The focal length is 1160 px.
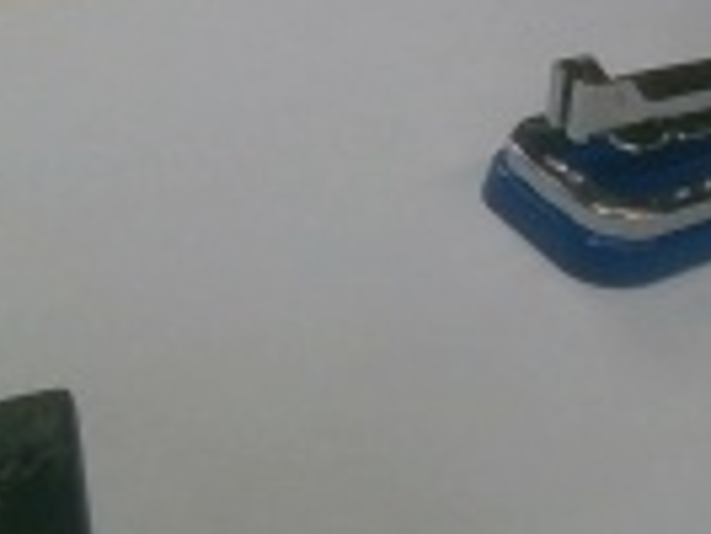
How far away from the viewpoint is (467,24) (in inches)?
15.02

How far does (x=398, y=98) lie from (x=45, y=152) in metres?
0.10

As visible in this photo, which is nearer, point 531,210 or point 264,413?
point 264,413

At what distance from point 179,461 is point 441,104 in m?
0.15

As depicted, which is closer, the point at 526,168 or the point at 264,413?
the point at 264,413

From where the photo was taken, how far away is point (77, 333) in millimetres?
252

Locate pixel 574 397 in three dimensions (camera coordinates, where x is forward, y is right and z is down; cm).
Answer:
(23.2, 4.5, 2.7)

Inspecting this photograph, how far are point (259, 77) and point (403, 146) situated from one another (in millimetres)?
57

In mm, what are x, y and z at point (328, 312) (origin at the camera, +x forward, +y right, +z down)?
(257, -5, 10)

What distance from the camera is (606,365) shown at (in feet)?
0.79

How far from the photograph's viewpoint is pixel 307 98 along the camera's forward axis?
1.114 ft

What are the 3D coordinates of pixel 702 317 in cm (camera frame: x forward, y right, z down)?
(25.3, 7.8, 1.1)

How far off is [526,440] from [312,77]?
0.530ft

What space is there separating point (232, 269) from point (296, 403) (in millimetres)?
49

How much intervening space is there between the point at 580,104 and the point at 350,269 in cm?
6.4

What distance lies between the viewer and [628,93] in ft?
0.87

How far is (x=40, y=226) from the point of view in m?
0.28

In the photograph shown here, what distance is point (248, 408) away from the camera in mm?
232

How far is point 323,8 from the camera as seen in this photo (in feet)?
1.28

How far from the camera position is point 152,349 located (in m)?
0.25
